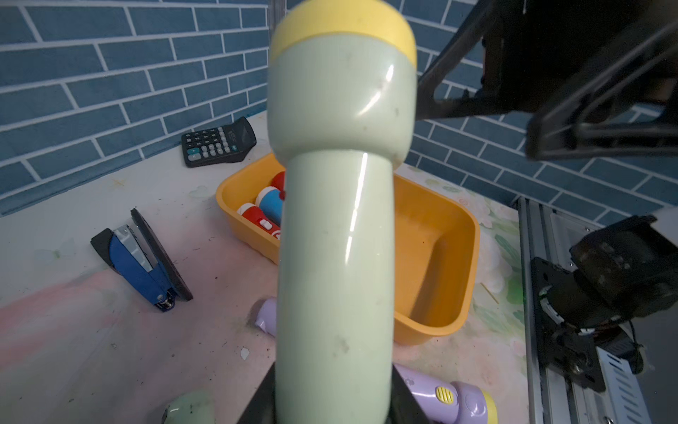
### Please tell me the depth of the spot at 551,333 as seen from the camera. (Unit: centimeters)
32.2 centimeters.

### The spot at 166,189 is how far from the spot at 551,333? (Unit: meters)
0.628 meters.

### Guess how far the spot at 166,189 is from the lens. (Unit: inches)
16.4 inches.

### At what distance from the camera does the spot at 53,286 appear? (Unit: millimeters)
280 millimeters.

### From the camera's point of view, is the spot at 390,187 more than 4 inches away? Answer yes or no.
No.

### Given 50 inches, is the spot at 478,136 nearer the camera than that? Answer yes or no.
Yes.

